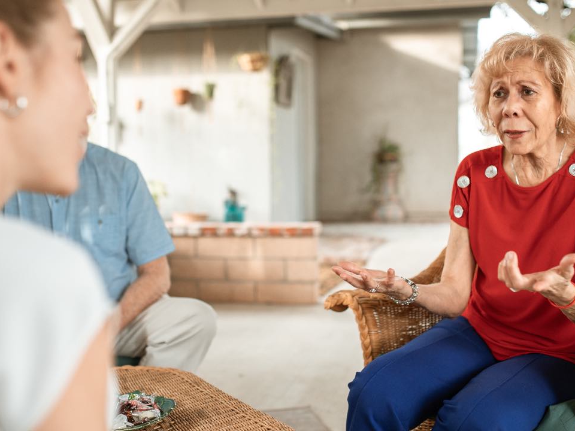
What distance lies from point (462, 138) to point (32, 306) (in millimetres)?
10827

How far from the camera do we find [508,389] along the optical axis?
138 centimetres

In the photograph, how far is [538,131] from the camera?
158 cm

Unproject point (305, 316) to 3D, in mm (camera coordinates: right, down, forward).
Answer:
(113, 646, 4184)

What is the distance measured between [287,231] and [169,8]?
3.41 m

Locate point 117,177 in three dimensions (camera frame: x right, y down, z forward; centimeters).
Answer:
(-53, -12, 205)

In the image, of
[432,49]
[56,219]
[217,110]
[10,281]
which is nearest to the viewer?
[10,281]

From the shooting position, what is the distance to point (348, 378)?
121 inches

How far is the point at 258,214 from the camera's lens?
8.01m

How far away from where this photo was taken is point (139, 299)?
6.71ft

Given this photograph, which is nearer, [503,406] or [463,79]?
[503,406]

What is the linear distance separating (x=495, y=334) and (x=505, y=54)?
692mm

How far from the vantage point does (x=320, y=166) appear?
35.3 ft

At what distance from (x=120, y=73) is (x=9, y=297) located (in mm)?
8219

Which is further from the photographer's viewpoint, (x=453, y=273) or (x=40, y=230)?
(x=453, y=273)

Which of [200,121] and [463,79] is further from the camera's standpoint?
[463,79]

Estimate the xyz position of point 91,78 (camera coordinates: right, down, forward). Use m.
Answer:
(-2.58, -1.80, 8.61)

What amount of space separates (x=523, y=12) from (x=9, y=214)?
164 inches

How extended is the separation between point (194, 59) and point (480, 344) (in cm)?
690

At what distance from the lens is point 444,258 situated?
1943 mm

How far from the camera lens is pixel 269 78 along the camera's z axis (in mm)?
7910

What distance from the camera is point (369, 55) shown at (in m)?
10.4

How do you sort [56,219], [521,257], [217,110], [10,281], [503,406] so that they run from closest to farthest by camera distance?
[10,281], [503,406], [521,257], [56,219], [217,110]
